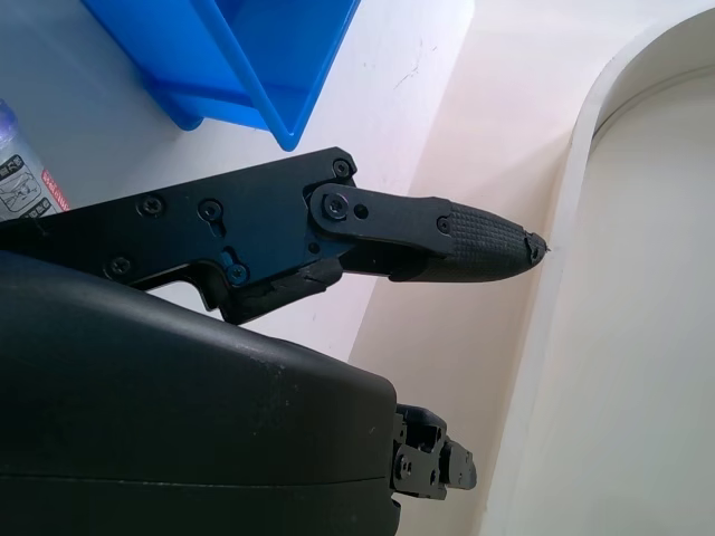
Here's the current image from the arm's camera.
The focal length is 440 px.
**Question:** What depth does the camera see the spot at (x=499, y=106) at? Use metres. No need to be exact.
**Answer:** 0.88 metres.

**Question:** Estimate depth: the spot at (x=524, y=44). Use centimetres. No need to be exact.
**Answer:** 90 centimetres.

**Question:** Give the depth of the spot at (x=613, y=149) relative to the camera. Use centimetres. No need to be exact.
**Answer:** 81 centimetres.

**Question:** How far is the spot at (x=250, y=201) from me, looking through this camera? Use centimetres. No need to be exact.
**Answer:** 8 centimetres.

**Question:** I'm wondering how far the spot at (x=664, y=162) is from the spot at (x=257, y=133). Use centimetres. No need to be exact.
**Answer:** 79 centimetres.

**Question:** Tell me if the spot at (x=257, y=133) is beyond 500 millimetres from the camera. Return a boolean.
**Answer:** False

